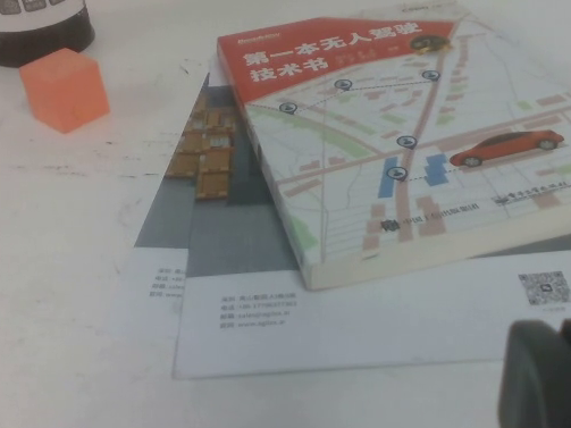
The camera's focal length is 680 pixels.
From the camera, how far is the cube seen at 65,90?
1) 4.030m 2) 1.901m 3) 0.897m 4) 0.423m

4

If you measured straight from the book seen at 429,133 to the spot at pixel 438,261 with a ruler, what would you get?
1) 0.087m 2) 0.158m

1

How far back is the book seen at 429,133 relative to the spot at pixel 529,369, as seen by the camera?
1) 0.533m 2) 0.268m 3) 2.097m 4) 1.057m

2

